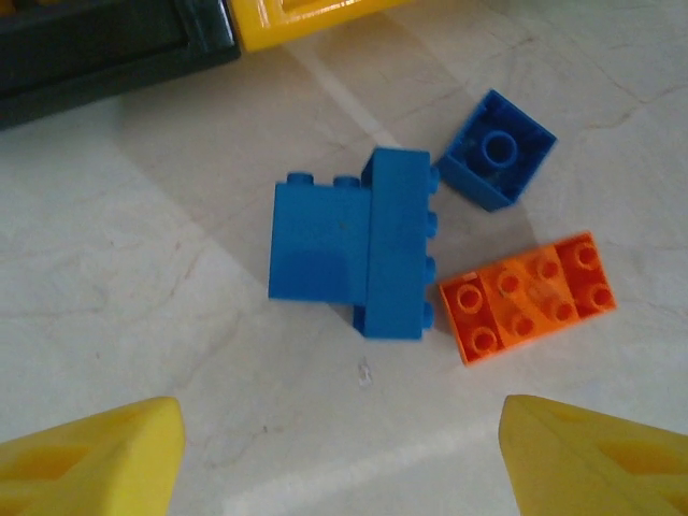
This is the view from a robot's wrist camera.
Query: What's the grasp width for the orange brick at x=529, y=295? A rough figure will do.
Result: About 3 centimeters.
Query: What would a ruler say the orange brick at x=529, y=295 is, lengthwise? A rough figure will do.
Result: About 6 centimeters.
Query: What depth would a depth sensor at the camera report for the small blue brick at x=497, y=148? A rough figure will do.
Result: About 16 centimeters.
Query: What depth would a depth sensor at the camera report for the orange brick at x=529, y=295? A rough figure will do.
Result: About 16 centimeters.
